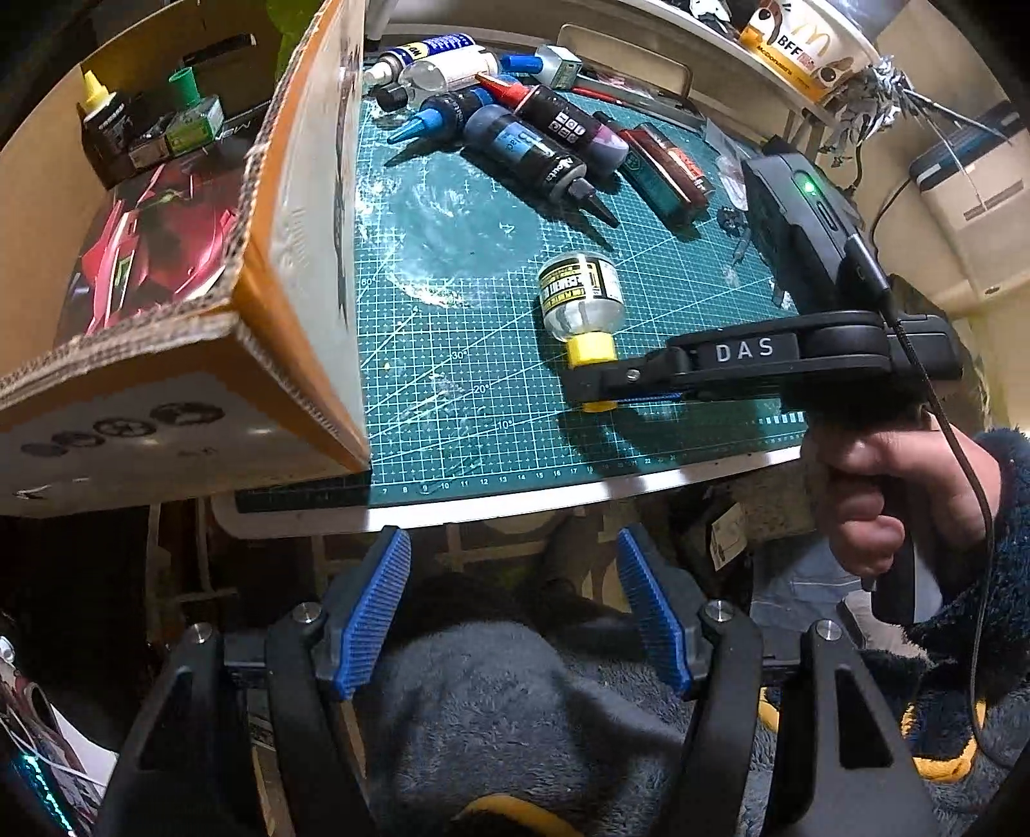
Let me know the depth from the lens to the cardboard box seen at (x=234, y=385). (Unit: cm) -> 4.9cm from the camera.
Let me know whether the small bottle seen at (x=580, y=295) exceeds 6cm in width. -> no
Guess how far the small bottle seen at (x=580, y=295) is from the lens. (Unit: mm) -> I'd estimate 189mm.
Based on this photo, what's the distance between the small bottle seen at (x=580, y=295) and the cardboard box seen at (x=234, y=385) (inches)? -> About 6.7in apart.
